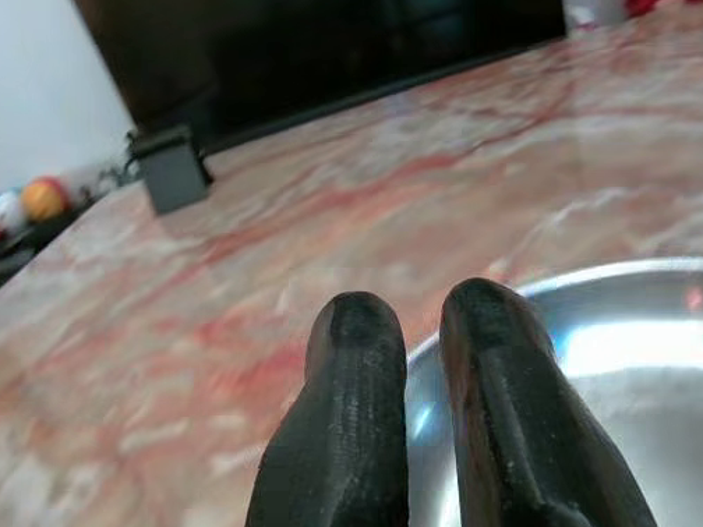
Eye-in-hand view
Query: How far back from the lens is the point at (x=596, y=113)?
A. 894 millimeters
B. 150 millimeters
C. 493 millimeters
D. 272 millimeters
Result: C
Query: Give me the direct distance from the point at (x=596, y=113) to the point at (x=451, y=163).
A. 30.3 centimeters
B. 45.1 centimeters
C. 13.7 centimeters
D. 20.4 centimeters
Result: C
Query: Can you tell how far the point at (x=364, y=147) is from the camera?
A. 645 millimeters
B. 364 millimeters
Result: A
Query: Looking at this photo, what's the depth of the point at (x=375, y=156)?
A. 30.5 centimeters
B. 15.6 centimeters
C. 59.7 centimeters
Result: C
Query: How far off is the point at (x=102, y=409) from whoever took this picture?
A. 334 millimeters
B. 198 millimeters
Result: A
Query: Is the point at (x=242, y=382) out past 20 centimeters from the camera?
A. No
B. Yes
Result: B
